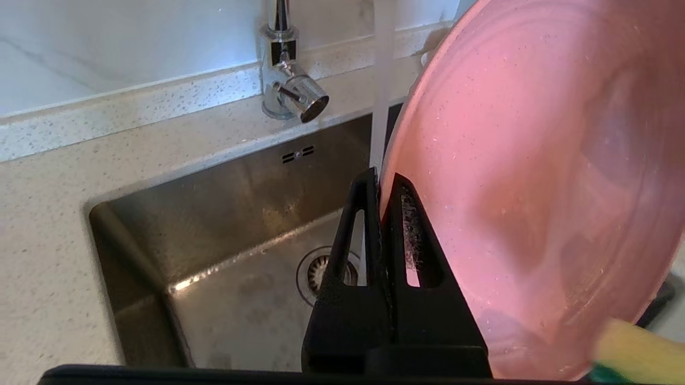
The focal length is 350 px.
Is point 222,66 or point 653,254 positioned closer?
point 653,254

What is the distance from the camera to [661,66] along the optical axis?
163 millimetres

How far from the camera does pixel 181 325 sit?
0.48m

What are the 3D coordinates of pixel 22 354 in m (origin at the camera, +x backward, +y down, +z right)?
(-0.263, 0.120, -0.242)

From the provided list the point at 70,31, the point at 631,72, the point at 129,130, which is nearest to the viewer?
the point at 631,72

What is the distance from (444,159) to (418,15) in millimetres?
475

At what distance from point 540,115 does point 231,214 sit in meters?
0.41

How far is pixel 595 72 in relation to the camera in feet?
0.55

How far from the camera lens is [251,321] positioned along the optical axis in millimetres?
496

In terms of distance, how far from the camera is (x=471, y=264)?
177mm

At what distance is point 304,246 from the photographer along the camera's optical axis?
22.77 inches

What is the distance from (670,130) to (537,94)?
0.07 m

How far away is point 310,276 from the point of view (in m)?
0.55

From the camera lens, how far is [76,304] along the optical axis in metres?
0.29

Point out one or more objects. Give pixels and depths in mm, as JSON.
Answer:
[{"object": "stream", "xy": [380, 81], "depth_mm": 526}, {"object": "chrome tap", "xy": [283, 69], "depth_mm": 399}, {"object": "plate", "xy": [534, 187], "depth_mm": 184}]

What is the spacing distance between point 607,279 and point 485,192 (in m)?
0.09

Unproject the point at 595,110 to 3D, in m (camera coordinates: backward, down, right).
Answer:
(-0.178, -0.045, 0.132)

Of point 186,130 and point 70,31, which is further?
point 186,130
